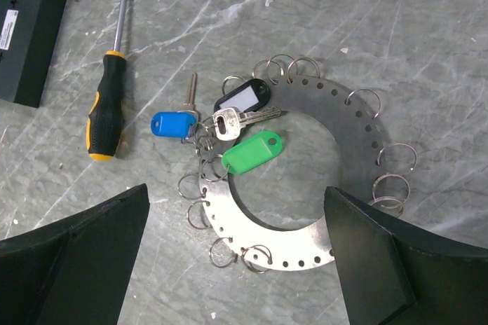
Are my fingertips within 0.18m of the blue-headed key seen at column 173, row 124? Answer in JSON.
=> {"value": true}
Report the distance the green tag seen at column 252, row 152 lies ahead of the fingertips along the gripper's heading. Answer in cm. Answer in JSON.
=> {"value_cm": 6.5}
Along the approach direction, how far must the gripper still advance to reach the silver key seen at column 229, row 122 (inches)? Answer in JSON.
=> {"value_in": 3.5}
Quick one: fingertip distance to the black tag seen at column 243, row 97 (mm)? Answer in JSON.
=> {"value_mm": 104}
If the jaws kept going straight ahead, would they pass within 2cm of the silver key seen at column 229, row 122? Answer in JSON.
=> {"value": false}
